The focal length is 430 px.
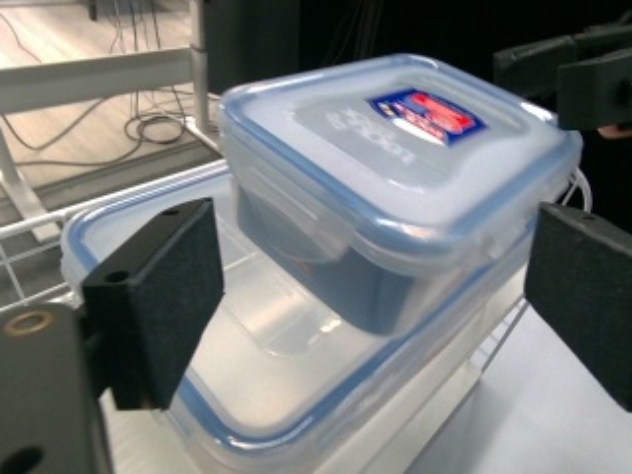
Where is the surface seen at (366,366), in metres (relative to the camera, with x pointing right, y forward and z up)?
(0.016, 0.130, -0.039)

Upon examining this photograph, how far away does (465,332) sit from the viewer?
229mm

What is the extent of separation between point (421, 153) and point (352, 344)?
63 mm

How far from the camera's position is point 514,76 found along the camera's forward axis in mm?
198

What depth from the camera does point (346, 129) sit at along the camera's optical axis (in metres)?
0.139

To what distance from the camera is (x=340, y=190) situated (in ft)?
0.367

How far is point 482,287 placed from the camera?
17.1 centimetres

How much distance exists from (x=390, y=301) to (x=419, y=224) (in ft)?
0.093

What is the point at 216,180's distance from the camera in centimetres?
19.5

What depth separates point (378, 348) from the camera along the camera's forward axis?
12.8 centimetres

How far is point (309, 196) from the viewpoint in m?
0.120

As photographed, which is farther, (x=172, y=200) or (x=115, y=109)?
(x=115, y=109)

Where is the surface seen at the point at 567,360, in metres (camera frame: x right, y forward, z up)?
(0.294, 0.478, -0.144)

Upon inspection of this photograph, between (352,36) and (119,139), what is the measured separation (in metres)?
1.097

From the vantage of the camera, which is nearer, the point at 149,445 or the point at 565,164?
the point at 565,164

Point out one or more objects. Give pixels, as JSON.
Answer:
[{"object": "red-and-blue label", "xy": [439, 113]}, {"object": "larger clear container", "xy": [251, 364]}]

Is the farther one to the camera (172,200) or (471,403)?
(471,403)
